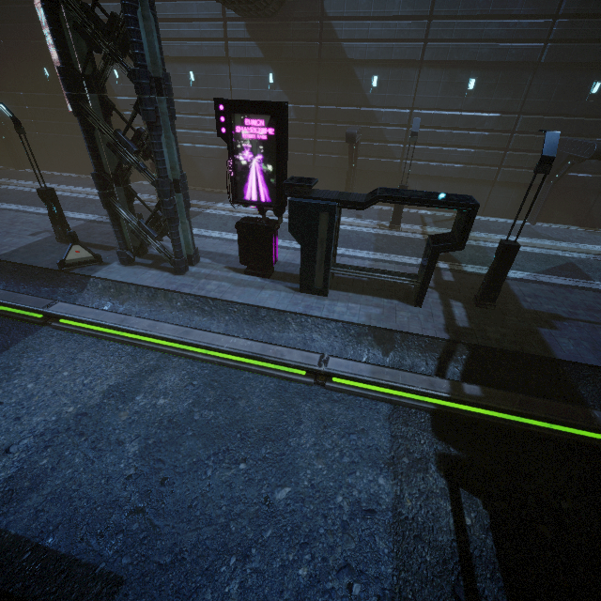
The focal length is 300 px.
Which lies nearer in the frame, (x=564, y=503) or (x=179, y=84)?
(x=564, y=503)

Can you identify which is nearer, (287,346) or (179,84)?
(287,346)

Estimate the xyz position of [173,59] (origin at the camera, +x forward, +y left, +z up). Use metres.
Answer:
(20.34, 8.61, 16.31)

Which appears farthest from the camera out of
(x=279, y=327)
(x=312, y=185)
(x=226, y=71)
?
(x=226, y=71)

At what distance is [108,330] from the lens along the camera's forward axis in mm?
10539

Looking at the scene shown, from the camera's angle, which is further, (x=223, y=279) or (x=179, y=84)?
(x=179, y=84)

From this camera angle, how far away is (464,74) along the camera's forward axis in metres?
17.1

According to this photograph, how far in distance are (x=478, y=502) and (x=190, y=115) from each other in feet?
86.4

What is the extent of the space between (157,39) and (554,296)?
16.5m

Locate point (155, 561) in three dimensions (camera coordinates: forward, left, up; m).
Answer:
(5.53, 2.67, -4.80)

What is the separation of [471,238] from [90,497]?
63.3 ft

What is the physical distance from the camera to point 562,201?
1916cm

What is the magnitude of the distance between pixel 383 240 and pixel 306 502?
1309 cm

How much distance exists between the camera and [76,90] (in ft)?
31.0

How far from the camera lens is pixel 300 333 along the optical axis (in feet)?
34.0

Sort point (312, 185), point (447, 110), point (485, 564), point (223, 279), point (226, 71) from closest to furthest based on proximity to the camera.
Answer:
point (485, 564)
point (312, 185)
point (223, 279)
point (447, 110)
point (226, 71)

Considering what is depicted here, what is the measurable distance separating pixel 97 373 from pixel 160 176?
6702 mm

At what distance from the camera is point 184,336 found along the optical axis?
31.7 ft

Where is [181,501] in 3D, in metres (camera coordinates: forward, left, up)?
(6.36, 2.51, -4.26)

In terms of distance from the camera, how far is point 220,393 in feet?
28.6

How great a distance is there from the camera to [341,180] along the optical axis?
21766mm

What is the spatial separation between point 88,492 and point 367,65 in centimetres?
2318

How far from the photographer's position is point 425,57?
55.8 ft
